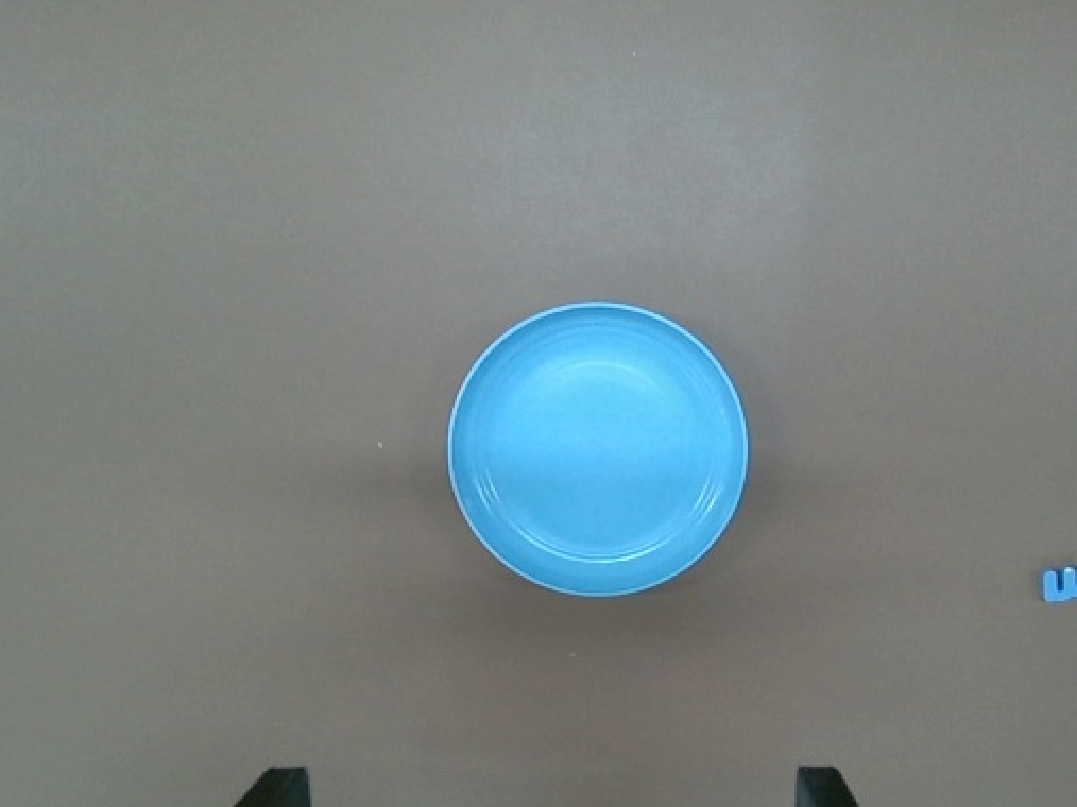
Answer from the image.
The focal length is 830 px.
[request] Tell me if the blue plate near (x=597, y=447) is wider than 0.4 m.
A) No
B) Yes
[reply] A
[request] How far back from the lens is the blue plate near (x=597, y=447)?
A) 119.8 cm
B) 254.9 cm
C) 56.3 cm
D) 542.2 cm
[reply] C
